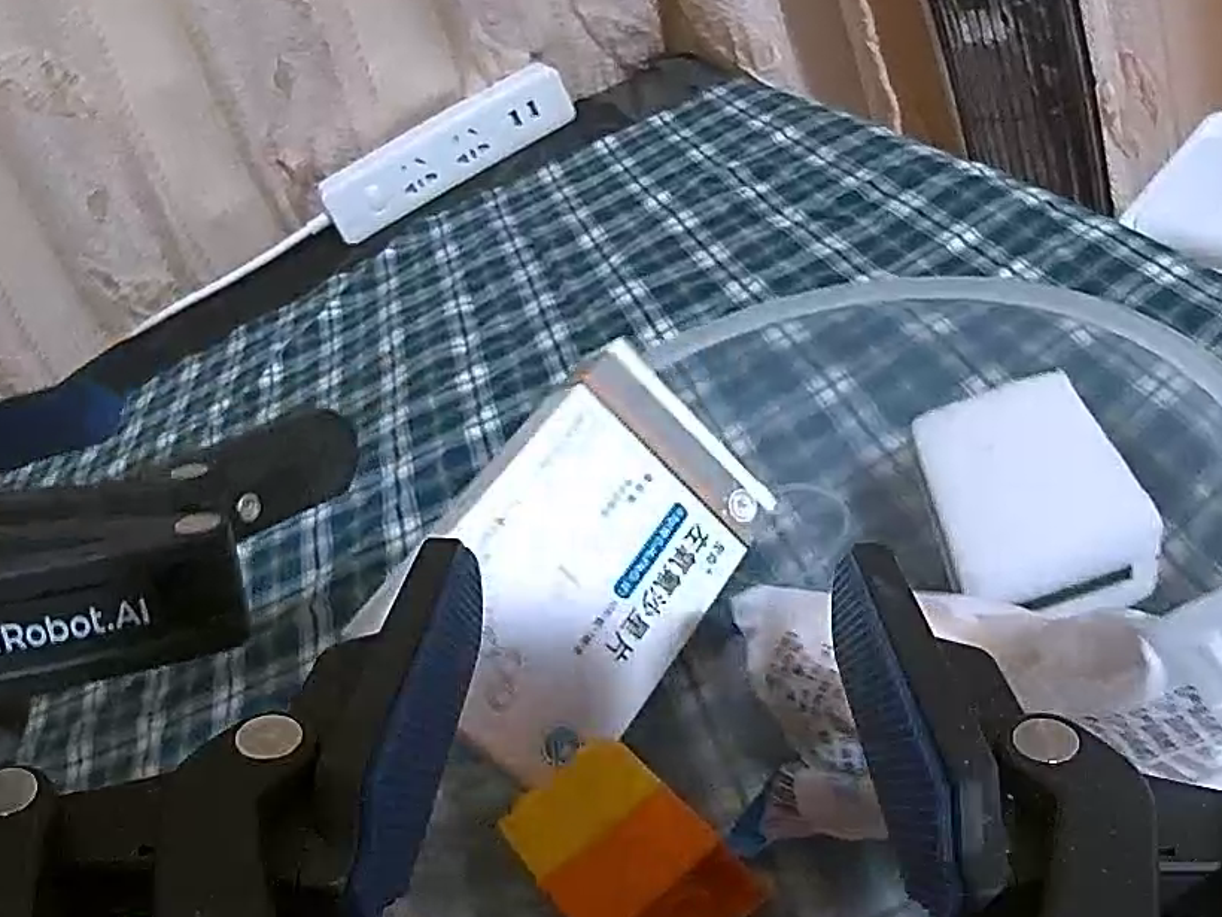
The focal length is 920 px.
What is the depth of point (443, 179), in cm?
61.5
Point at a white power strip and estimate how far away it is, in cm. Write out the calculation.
Location: (462, 142)
Endpoints: (330, 217), (562, 83)
Span in the image = √((562 − 330)² + (217 − 83)²) = 268 px
Real span ≈ 18.6 cm
Depth = focal length × real span / span in the image = 920 × 18.6 / 268 = 63.9 cm
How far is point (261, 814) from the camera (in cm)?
6.6
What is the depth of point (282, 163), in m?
0.609
